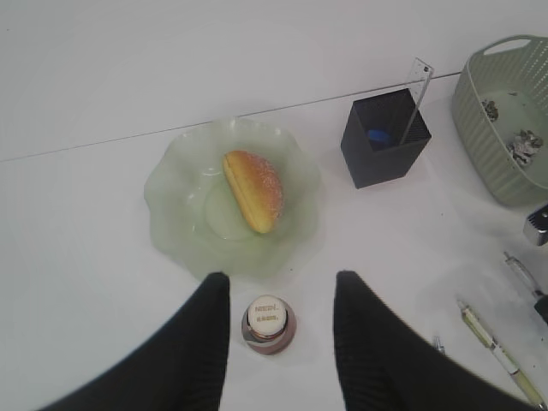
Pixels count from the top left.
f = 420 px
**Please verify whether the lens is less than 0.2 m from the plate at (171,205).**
No

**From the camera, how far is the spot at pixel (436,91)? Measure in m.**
About 0.635 m

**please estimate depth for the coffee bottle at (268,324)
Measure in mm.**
About 350 mm

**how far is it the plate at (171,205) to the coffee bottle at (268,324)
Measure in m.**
About 0.237 m

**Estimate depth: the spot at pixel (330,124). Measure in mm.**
About 614 mm

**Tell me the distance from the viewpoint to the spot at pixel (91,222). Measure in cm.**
About 55.9 cm

